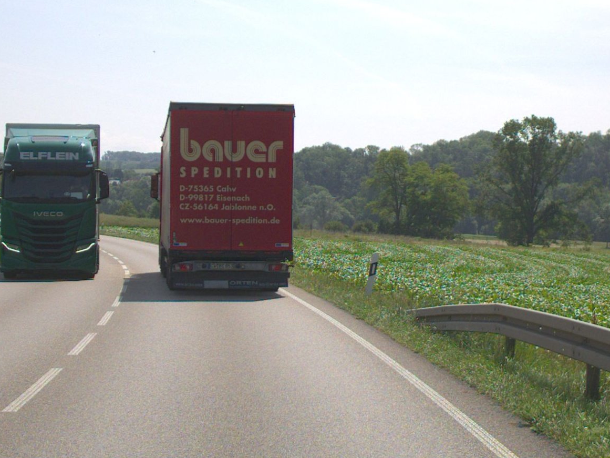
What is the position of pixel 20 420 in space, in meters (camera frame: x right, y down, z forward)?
(-2.15, 1.44, 13.62)

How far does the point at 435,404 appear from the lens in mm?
15001

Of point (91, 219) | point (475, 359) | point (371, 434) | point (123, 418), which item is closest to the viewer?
point (371, 434)

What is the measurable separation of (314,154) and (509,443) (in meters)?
23.9

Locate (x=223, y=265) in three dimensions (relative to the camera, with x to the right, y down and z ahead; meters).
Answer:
(-1.64, 0.71, 35.83)

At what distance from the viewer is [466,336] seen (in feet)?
69.4

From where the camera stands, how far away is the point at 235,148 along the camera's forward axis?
3596cm

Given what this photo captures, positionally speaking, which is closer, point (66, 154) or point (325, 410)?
point (325, 410)

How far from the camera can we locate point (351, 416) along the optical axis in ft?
45.8

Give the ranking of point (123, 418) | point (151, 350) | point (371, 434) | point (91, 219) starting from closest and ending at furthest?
point (371, 434)
point (123, 418)
point (151, 350)
point (91, 219)

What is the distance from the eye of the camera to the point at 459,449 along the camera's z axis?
473 inches

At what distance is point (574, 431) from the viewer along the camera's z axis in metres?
12.3

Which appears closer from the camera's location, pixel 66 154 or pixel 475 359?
pixel 475 359

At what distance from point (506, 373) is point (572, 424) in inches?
155

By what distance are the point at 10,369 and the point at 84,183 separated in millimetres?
31125

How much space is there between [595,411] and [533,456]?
162 centimetres

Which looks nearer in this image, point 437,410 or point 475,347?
point 437,410

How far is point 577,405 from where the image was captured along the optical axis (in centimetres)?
1325

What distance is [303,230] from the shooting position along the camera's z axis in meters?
36.0

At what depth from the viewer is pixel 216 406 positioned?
14.7 m

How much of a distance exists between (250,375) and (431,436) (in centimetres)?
512

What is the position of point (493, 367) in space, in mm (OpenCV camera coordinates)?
(1799, 1309, 17132)

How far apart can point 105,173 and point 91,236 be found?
106 inches
